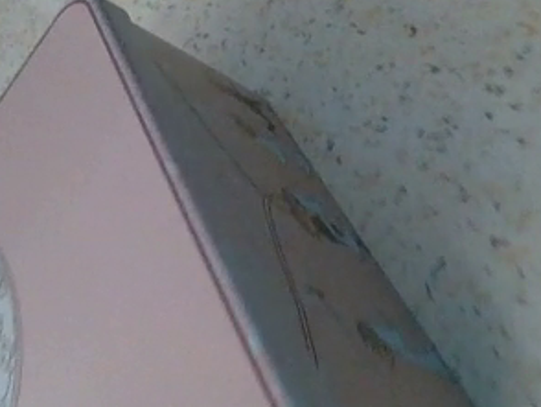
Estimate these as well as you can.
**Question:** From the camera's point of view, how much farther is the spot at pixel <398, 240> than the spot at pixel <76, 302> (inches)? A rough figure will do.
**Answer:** 2 in

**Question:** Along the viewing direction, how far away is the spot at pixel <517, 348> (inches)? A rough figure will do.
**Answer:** 8 in

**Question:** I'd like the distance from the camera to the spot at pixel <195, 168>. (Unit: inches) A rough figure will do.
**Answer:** 7 in

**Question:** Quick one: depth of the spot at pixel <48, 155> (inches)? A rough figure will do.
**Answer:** 8 in

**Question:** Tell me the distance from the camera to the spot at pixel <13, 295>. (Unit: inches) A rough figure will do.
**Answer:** 8 in

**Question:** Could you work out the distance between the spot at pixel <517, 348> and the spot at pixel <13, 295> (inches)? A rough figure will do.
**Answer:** 5 in

